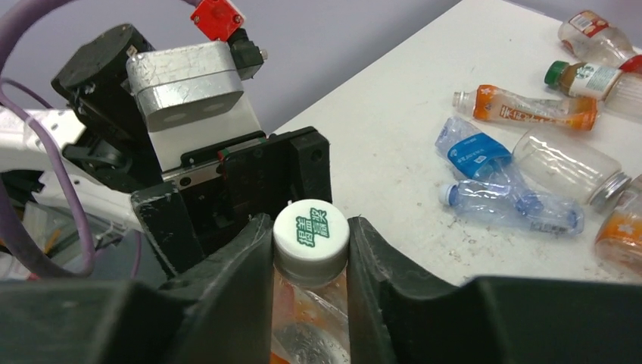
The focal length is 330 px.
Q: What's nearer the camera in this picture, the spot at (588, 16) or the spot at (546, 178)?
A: the spot at (546, 178)
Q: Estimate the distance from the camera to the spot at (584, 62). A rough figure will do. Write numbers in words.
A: fifty-two centimetres
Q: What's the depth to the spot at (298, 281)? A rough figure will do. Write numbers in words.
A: twelve centimetres
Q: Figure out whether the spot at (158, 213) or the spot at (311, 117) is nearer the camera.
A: the spot at (158, 213)
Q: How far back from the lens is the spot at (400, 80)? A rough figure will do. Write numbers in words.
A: seventy-one centimetres
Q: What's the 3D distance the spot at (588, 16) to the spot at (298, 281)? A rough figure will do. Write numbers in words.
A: seventy-one centimetres
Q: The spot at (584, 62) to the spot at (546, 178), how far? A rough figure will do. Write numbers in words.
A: twenty-one centimetres
